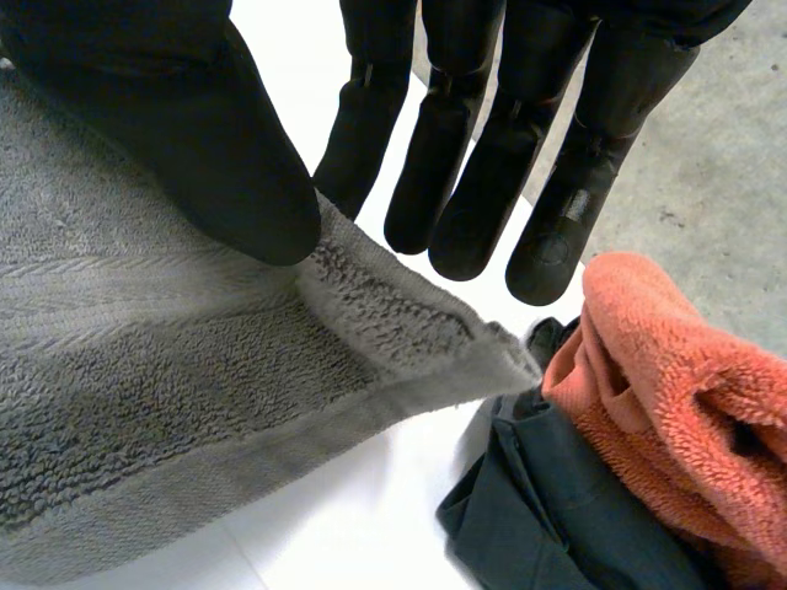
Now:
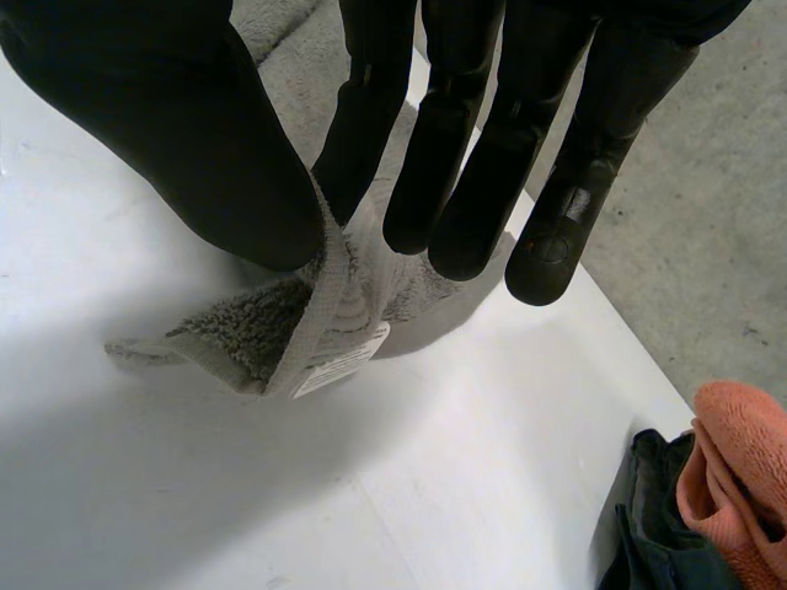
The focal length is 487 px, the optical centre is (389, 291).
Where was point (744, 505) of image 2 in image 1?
[601, 368]
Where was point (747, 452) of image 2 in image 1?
[606, 312]
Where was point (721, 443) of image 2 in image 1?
[592, 311]
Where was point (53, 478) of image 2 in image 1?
out of view
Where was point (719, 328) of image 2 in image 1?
[636, 217]
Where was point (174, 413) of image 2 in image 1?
out of view
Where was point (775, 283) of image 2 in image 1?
[685, 161]
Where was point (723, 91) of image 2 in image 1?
out of view
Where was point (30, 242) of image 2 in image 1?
out of view
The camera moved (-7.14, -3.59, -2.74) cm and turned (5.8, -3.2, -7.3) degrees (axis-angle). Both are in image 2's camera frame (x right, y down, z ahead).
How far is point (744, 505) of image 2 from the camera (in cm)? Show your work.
In image 1: (601, 368)
Lens distortion: small
With the camera's turn undone = (601, 368) rotated by (-5.8, 3.2, 7.3) degrees = (624, 452)
Disparity in x = 624 - 744 = -120 px
Pixels from centre = 624 - 389 = 235 px
Depth = (focal length * move right - pixels from centre * move ahead) / disparity = (487 * (-7.14) - 235 * (-2.74)) / (-120) = (-3477.18 - (-643.9)) / (-120) = -2833.28 / (-120) = 23.6 cm
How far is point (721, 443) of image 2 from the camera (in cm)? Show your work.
In image 1: (592, 311)
Lens distortion: small
With the camera's turn undone = (592, 311) rotated by (-5.8, 3.2, 7.3) degrees = (620, 390)
Disparity in x = 620 - 721 = -101 px
Pixels from centre = 620 - 389 = 231 px
Depth = (focal length * move right - pixels from centre * move ahead) / disparity = (487 * (-7.14) - 231 * (-2.74)) / (-101) = (-3477.18 - (-632.94)) / (-101) = -2844.24 / (-101) = 28.2 cm
